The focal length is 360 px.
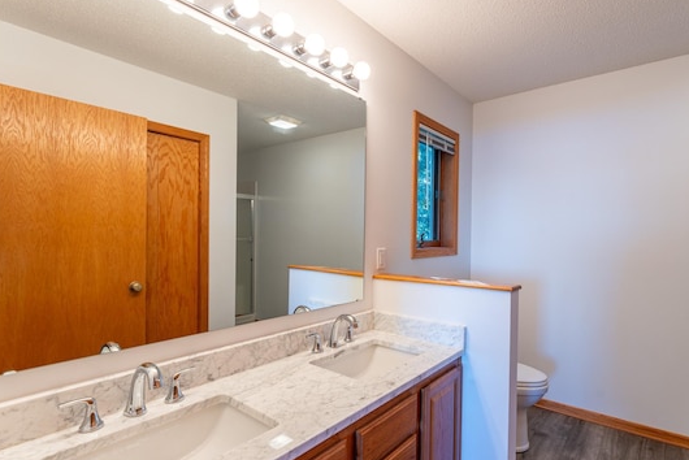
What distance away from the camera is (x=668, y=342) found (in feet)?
7.06

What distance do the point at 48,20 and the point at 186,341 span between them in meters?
0.99

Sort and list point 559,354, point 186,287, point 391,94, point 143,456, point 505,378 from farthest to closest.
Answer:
point 559,354 → point 391,94 → point 505,378 → point 186,287 → point 143,456

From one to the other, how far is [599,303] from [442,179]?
1437 mm

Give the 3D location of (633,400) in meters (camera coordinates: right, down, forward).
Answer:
(1.95, 1.15, 2.26)

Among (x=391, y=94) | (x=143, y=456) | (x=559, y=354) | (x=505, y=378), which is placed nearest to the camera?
(x=143, y=456)

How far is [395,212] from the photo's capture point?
2.13 metres

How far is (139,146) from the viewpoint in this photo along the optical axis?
3.81 ft

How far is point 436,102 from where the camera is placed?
8.33 feet

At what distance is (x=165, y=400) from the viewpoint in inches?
43.5

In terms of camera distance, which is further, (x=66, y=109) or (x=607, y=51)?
(x=607, y=51)

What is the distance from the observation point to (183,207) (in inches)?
49.4

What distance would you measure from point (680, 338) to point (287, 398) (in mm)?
2517

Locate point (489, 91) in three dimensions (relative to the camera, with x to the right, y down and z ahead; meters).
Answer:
(1.16, -1.09, 2.79)

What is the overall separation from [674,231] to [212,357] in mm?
2748

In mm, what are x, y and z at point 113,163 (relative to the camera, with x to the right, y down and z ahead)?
(-672, -195, 1107)

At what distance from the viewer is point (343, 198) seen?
183cm

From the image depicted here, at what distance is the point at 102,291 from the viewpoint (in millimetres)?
1096

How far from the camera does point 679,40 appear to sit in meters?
1.99

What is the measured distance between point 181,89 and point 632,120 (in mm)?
2723

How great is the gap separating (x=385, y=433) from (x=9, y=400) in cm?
102

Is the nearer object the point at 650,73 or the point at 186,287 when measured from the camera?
the point at 186,287

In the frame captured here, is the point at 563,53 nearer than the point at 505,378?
No
